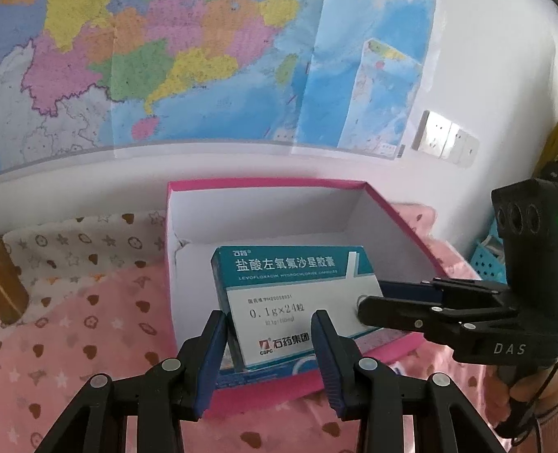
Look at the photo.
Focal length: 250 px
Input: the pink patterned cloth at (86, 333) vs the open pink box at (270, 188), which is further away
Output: the open pink box
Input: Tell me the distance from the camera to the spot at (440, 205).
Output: 55.3cm
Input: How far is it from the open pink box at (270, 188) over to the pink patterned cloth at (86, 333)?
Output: 29.8cm
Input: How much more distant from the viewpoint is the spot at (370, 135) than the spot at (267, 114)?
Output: 6.8cm
